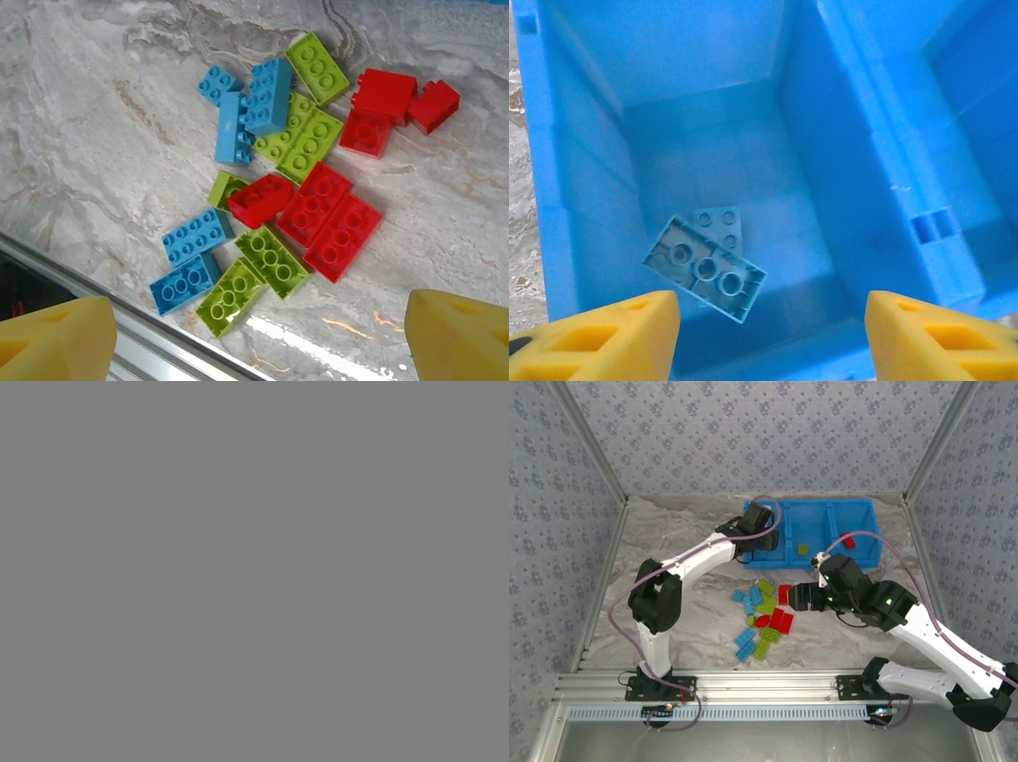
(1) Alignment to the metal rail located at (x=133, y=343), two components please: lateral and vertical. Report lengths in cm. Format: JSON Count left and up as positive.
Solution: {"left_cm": 12.2, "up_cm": -25.6}
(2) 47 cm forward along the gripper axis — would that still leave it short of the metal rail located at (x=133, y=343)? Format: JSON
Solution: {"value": false}
